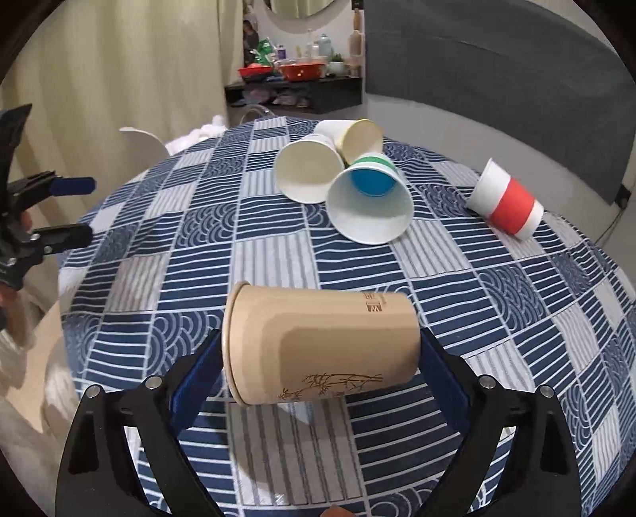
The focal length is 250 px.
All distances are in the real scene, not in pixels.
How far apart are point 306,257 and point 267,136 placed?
0.348 metres

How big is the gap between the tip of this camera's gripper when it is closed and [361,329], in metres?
0.036

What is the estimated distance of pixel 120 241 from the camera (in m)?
0.242

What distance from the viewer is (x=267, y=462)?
10.7 cm

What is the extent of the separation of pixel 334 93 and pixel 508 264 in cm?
89.4

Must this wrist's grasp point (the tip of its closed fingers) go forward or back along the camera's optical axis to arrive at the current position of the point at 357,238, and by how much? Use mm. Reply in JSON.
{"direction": "forward", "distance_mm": 94}

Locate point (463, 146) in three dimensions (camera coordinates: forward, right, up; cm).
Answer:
(74.1, 56.5, 45.6)

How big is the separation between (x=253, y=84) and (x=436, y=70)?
0.799 metres

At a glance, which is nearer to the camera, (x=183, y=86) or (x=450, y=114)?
(x=450, y=114)

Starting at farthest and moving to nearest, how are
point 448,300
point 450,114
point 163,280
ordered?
1. point 450,114
2. point 163,280
3. point 448,300

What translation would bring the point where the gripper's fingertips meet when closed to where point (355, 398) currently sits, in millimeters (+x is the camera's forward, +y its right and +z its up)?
(5, 23, -46)

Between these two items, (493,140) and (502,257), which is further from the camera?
(493,140)

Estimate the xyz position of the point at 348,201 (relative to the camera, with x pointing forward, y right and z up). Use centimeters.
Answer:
(23.6, 3.1, 6.3)

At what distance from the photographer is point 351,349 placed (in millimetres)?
97

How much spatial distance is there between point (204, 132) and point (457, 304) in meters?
1.023

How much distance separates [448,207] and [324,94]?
0.759 m

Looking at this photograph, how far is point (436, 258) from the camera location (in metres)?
0.209

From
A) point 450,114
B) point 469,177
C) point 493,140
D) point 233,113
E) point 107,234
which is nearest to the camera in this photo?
point 107,234

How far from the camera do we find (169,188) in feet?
1.049

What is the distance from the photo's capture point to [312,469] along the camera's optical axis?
0.342ft

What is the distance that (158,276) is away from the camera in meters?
0.203

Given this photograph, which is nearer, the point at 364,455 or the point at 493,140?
the point at 364,455

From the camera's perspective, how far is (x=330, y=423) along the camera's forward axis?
12.4 centimetres

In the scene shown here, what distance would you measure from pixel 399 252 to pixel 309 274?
8.4cm

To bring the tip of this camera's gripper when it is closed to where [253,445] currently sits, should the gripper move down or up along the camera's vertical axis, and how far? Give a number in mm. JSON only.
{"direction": "down", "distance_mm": 72}

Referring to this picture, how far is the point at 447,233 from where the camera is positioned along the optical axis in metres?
0.232

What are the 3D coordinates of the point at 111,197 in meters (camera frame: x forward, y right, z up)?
(0.333, -0.396, 0.129)
